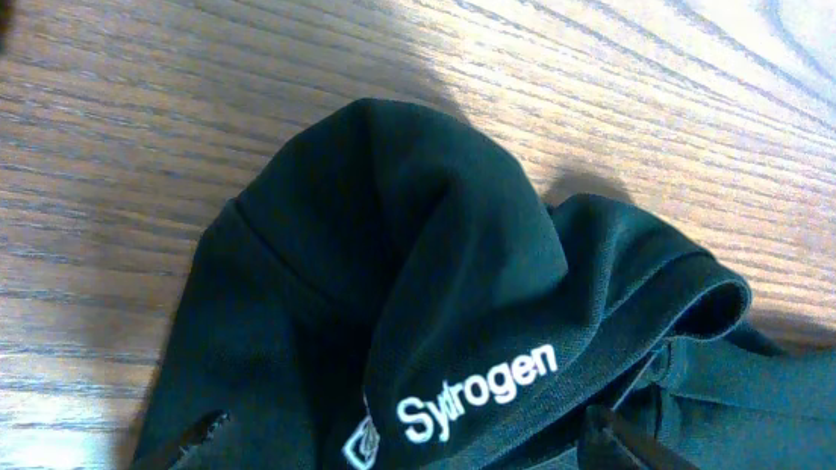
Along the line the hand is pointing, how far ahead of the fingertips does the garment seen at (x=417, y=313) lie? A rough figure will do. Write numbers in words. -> Two centimetres.
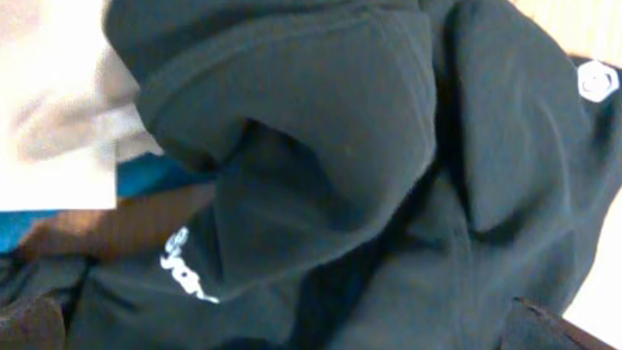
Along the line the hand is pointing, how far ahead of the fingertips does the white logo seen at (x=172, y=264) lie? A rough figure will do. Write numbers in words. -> Seven centimetres.
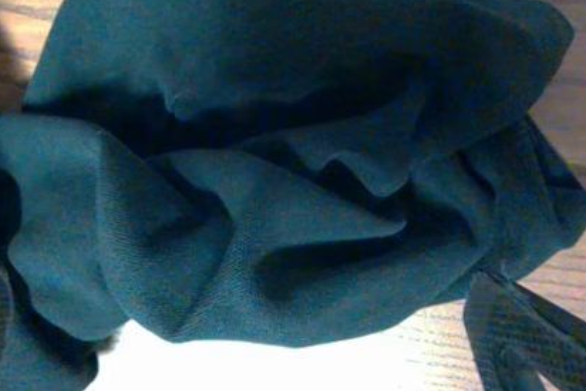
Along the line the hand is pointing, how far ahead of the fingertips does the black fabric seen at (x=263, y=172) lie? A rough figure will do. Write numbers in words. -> Five centimetres.
